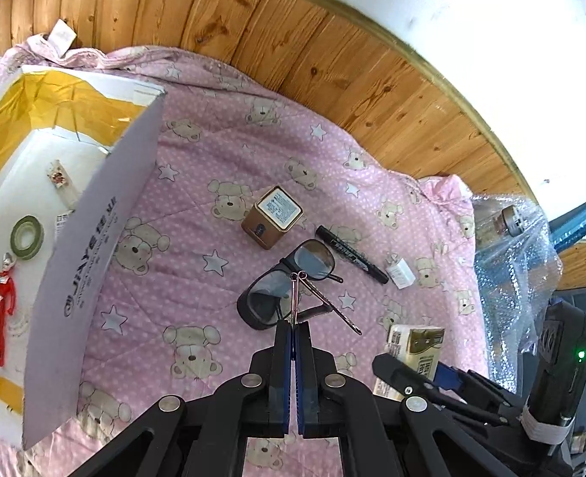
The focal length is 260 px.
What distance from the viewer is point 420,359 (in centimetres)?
16.2

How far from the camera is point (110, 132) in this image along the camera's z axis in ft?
0.776

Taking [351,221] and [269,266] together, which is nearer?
[269,266]

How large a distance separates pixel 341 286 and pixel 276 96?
30.3 centimetres

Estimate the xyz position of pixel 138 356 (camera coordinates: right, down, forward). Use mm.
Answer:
(-148, 110, 201)

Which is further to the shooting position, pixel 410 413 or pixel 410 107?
pixel 410 107

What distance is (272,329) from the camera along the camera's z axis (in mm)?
275

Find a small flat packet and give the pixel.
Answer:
[61, 180]

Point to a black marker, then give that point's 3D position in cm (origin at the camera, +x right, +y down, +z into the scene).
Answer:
(353,254), at (8.5, 2.2, 36.1)

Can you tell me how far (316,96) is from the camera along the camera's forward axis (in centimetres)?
38.9

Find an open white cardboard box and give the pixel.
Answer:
(90, 244)

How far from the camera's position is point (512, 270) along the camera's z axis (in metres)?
0.503

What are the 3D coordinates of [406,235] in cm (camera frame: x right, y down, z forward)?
(20.2, -0.8, 44.1)

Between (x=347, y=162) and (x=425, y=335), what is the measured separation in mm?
329

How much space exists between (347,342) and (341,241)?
0.137m

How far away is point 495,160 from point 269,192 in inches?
18.93

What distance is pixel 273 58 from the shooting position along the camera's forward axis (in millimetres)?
331

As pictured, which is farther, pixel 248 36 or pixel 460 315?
pixel 460 315

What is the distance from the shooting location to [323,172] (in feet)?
1.309

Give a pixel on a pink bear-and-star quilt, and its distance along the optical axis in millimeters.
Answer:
(223, 150), 327 millimeters

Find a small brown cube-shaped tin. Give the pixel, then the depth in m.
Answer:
[272,218], 0.277 m

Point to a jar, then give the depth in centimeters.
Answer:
(505, 222), 43.1 centimeters

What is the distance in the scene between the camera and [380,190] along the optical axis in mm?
448
